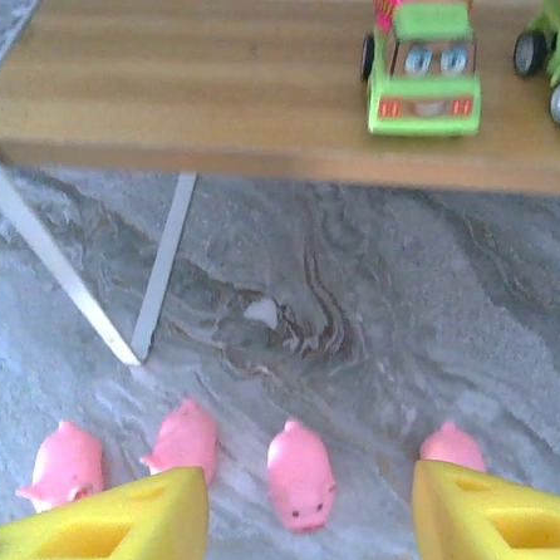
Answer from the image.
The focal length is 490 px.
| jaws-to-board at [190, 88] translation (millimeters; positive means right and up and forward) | [-37, +67, +99] |
